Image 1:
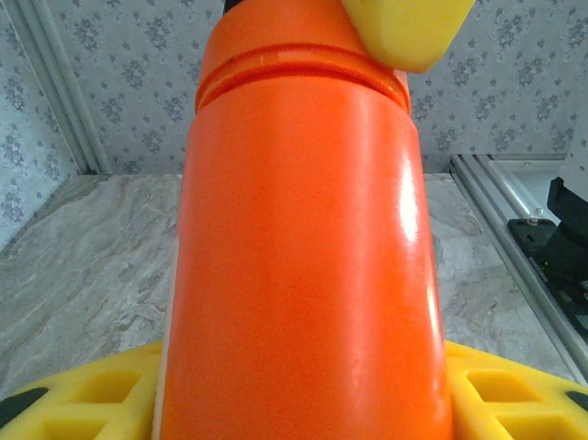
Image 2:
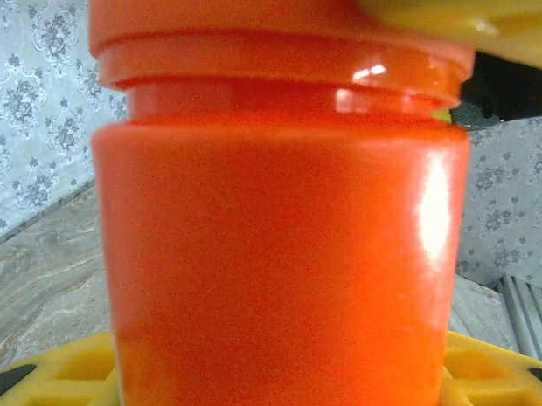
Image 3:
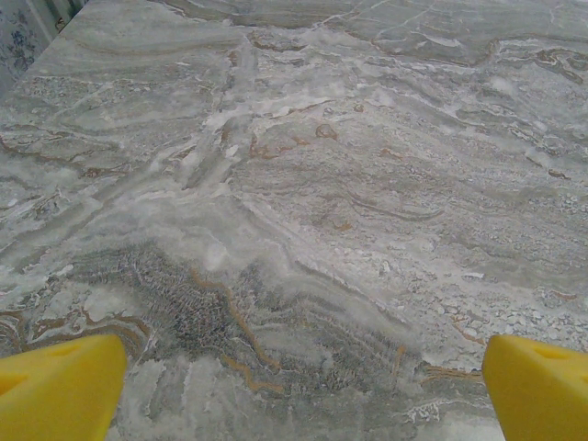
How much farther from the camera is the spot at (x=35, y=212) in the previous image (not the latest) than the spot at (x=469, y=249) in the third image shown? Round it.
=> 30 centimetres
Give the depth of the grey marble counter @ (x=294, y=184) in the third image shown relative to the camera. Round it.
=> Roughly 21 centimetres
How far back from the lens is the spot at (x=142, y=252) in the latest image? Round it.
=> Roughly 18 centimetres
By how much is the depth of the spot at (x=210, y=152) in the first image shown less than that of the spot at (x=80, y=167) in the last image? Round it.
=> 15 centimetres
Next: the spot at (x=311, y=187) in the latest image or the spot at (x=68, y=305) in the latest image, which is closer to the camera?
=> The spot at (x=68, y=305) in the latest image
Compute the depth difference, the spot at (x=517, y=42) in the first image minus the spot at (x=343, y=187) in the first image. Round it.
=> Roughly 54 centimetres
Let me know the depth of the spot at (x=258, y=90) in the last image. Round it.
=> Roughly 26 centimetres
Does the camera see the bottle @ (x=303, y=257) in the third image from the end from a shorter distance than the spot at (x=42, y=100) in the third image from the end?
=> Yes
